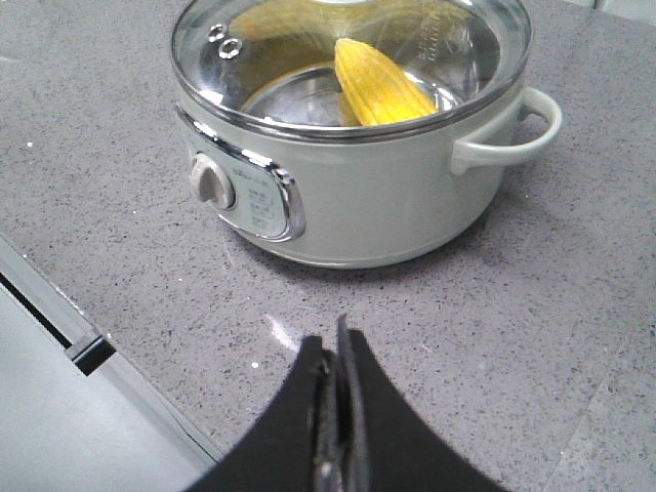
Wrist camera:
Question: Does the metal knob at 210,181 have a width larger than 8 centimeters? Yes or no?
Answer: no

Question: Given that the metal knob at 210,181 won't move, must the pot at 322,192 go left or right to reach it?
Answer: left

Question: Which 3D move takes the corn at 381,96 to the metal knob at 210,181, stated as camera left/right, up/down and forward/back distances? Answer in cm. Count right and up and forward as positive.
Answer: -11.4, -6.5, -4.0

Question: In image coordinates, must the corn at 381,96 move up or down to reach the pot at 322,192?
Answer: down

